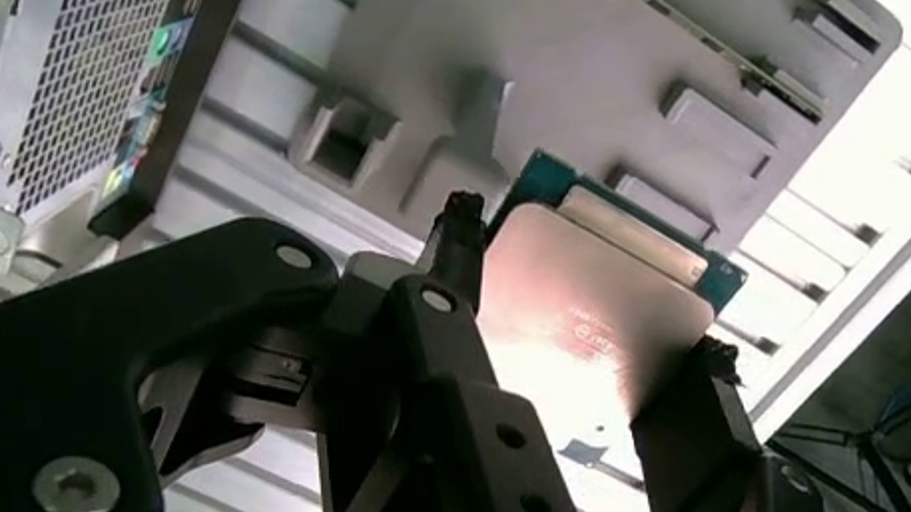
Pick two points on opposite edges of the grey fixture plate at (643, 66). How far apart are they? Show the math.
Physical size ~ 25.0 cm
Edge pixels: (333, 52), (873, 77)
Apparent size = sqrt((873 - 333)**2 + (77 - 52)**2) = 541 px
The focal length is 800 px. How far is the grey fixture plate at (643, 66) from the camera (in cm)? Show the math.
Distance from the camera = focal length * physical size / apparent size = 800 * 25.0 / 541 = 37.0 cm
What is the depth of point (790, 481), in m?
0.116
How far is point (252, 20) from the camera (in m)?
0.362
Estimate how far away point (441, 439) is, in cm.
8.4
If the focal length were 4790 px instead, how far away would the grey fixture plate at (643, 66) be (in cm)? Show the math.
Distance from the camera = focal length * physical size / apparent size = 4790 * 25.0 / 541 = 221.3 cm
